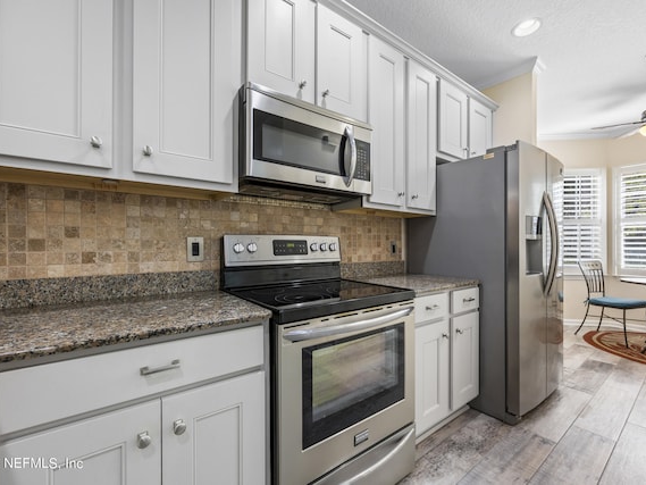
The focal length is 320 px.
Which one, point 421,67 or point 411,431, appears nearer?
point 411,431

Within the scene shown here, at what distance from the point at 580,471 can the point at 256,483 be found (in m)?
1.64

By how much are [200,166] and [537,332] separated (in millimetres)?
2302

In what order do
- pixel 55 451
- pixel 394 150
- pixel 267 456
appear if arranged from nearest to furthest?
pixel 55 451 → pixel 267 456 → pixel 394 150

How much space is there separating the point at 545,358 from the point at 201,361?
7.67 feet

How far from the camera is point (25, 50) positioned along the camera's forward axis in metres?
0.97

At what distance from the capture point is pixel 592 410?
219 cm

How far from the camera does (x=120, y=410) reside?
0.88 metres

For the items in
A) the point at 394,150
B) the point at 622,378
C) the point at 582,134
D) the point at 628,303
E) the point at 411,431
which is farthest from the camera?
the point at 582,134

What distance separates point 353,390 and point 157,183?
1.18 metres

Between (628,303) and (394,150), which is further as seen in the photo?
(628,303)

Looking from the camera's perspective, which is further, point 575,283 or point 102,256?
point 575,283

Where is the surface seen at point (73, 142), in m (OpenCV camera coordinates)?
(-0.83, -0.33, 1.05)

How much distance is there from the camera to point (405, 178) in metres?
2.15

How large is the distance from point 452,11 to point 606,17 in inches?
42.0

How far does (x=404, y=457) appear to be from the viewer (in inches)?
61.4

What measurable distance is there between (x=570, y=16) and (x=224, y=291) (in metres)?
2.85

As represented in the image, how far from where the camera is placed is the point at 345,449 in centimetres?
133

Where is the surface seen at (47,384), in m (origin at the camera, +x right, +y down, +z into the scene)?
(-0.68, 0.35, 0.78)

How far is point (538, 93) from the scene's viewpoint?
327cm

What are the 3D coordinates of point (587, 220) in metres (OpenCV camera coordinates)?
(3.68, -0.30, 4.43)

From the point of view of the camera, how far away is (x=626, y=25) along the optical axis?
2222mm

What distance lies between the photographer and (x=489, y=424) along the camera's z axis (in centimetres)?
203
